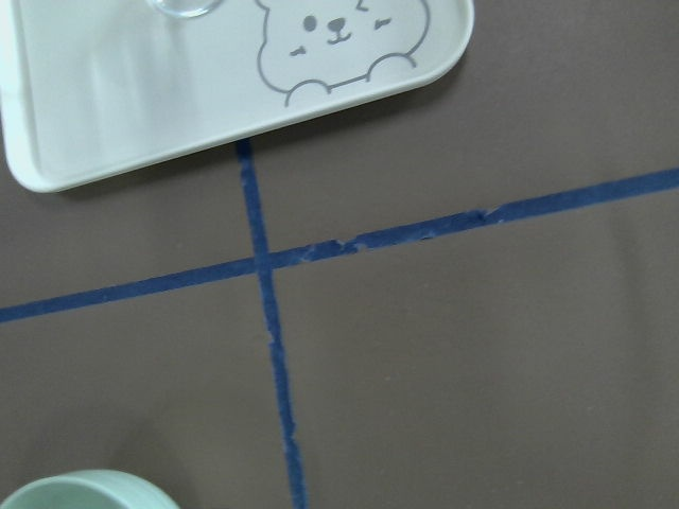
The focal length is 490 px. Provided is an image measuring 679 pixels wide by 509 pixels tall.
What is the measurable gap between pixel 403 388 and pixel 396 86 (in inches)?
6.61

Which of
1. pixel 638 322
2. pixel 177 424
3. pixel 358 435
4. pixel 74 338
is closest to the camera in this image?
pixel 638 322

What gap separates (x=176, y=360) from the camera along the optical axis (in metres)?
0.311

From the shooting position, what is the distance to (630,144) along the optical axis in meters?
0.248

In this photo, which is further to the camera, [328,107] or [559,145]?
[328,107]

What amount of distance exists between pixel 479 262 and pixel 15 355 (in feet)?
1.048

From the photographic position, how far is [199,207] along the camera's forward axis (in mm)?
308

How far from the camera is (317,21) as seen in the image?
0.289 meters

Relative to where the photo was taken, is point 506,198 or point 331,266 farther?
point 331,266

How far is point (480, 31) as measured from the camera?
26.8 cm

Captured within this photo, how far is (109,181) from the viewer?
32.6 cm

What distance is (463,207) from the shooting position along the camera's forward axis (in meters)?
0.268

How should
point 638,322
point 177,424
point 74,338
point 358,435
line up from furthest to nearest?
point 74,338
point 177,424
point 358,435
point 638,322

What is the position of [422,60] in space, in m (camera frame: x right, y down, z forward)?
(0.045, -0.107, 0.272)

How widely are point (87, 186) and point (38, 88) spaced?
8.0 cm

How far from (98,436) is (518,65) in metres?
0.344

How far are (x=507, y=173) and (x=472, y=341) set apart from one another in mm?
93

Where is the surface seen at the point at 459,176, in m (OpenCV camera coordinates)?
(0.065, -0.042, 0.269)

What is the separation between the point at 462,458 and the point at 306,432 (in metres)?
0.089

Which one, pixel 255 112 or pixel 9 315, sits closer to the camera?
pixel 255 112

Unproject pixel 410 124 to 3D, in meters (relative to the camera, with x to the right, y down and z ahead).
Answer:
(0.039, -0.072, 0.276)

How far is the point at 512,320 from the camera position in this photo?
0.855ft

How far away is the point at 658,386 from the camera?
24.3 cm
